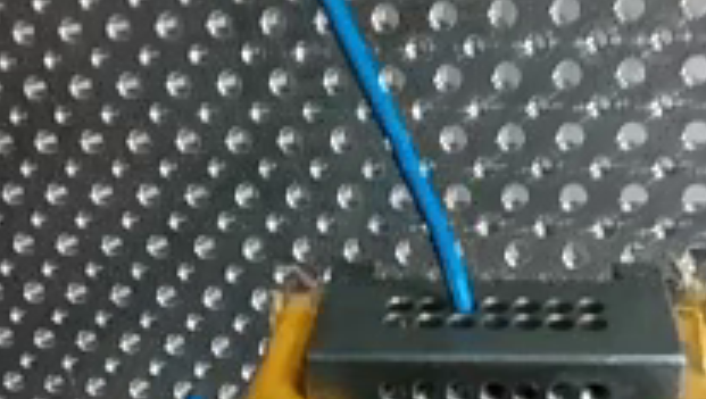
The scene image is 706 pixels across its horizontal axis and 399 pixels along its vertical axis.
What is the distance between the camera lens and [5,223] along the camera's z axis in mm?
427

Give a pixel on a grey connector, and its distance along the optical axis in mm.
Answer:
(455, 380), 114 mm

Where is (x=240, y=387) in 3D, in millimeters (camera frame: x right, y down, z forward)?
(-43, 73, 402)

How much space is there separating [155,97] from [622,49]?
0.169 m

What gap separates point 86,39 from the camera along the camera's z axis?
0.393 meters

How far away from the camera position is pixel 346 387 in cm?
11.7

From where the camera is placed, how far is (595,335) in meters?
0.115

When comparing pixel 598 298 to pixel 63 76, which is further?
pixel 63 76

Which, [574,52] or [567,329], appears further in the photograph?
[574,52]

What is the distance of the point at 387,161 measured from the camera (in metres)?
0.355

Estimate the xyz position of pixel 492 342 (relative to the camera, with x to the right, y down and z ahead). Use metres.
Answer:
(0.016, 0.016, 0.115)

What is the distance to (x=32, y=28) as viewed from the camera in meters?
0.404

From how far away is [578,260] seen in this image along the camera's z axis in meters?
0.336

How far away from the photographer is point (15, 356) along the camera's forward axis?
44.2 cm

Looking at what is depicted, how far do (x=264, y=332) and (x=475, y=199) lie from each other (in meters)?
0.101

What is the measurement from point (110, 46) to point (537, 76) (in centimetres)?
15.7

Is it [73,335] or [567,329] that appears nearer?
[567,329]

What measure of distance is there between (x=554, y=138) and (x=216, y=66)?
0.123 meters

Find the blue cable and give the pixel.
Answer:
(359, 63)
